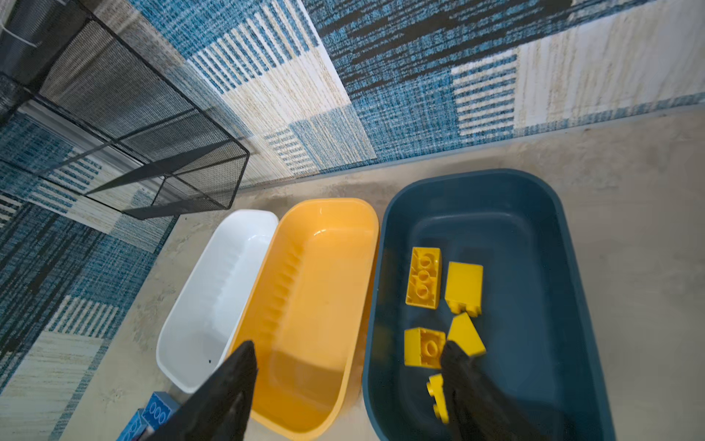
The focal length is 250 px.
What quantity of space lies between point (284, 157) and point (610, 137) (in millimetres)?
487

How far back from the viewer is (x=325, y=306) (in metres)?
0.342

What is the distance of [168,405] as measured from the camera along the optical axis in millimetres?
366

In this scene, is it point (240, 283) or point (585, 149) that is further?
point (240, 283)

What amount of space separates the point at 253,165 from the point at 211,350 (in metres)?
0.346

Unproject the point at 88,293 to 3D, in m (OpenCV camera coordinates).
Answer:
(-0.610, 0.166, 0.579)

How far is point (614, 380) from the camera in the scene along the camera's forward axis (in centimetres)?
19.7

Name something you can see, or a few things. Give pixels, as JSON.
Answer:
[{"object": "blurred yellow brick", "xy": [437, 397]}]

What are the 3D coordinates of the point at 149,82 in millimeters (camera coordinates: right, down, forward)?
(-324, -207, 404)

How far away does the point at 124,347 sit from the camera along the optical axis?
52.6cm

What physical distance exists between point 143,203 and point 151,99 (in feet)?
1.216

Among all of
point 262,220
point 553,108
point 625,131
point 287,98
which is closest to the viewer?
point 625,131

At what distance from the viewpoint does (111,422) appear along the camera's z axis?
0.437 meters

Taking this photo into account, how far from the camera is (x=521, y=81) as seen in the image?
30.2 centimetres

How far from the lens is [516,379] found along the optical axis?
22.1 cm

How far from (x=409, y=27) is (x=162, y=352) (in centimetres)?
52.7

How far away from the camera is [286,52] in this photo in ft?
1.094

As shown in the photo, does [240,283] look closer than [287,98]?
No
